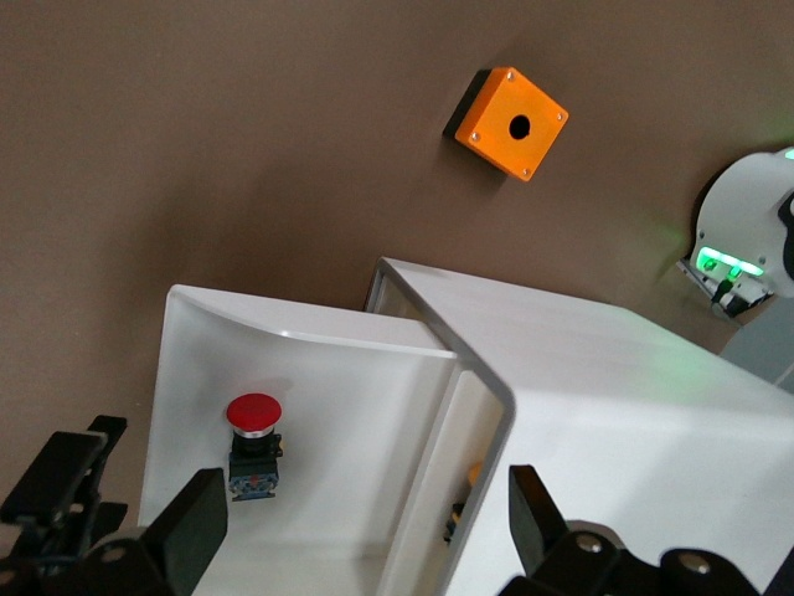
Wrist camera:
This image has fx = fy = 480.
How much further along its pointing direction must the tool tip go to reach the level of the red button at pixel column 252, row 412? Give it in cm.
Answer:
19.3 cm
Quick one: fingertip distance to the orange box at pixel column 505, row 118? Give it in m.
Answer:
0.367 m
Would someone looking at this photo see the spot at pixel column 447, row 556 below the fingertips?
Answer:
yes
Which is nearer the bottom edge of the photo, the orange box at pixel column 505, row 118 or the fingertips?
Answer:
the fingertips
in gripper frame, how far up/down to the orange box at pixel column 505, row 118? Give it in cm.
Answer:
19.1 cm up
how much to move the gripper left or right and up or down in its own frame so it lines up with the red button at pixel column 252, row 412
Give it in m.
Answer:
0.098 m left, then 0.048 m down
